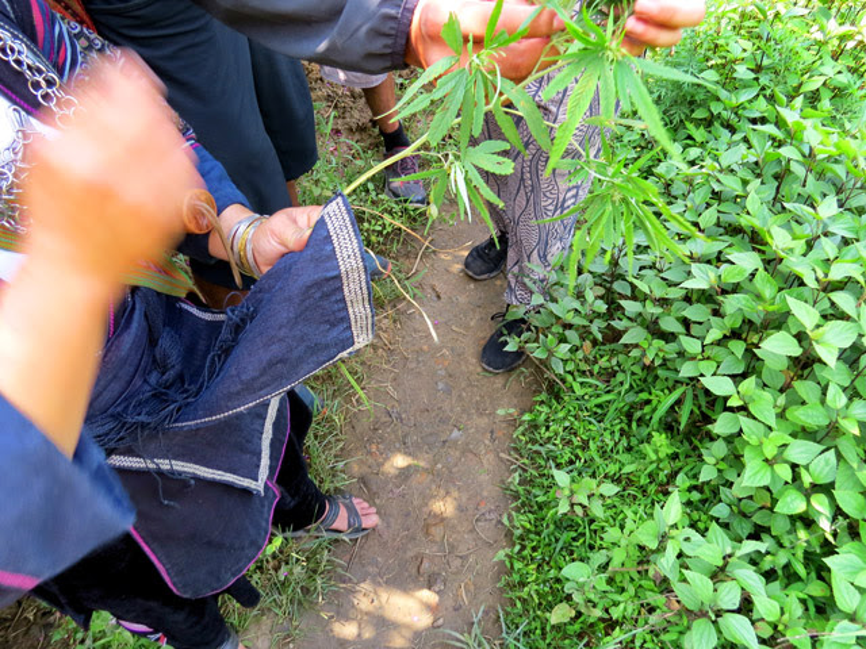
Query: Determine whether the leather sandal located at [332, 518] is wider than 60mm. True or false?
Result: true
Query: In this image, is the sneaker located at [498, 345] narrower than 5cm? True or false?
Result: false
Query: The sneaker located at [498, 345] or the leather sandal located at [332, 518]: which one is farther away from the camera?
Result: the sneaker
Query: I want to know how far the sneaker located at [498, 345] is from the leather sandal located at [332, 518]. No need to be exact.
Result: approx. 63cm
